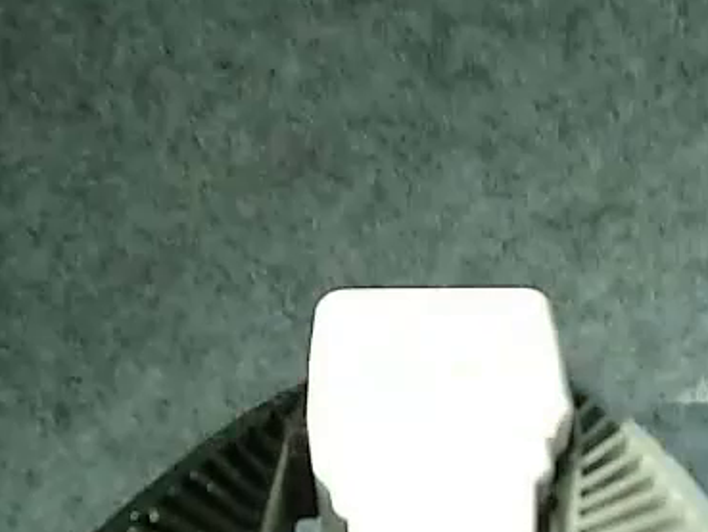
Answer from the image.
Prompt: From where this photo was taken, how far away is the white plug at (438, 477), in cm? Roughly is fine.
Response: 11

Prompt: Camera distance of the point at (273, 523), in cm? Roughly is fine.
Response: 10

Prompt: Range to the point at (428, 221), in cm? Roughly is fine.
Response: 20

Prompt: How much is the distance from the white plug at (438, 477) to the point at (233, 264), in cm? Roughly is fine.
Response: 11

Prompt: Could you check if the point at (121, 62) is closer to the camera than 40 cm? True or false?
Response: True.

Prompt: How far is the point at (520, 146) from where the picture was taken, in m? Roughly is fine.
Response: 0.20

